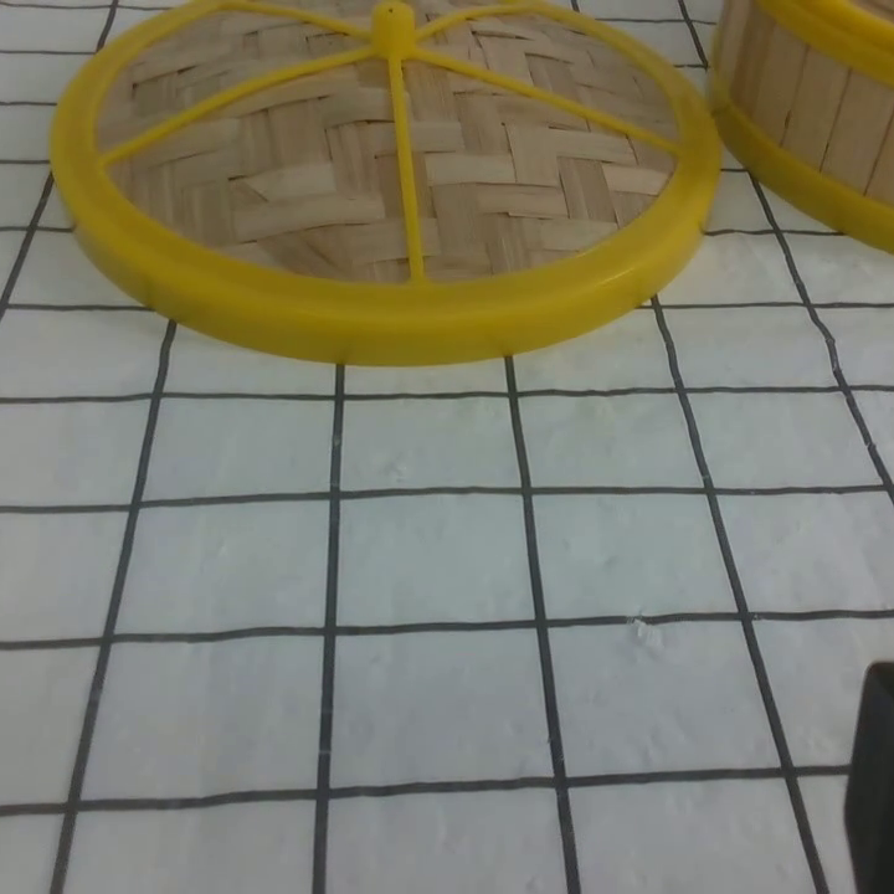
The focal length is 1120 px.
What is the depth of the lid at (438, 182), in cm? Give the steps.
True span ~ 20.4 cm
Edges: (60, 182), (717, 182)
Span in pixels = 717 - 60 = 657 px
Depth = focal length * true span / span in pixels = 1120 * 20.4 / 657 = 34.8 cm
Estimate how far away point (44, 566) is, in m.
0.259
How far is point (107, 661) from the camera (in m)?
0.243
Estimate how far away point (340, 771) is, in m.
0.228
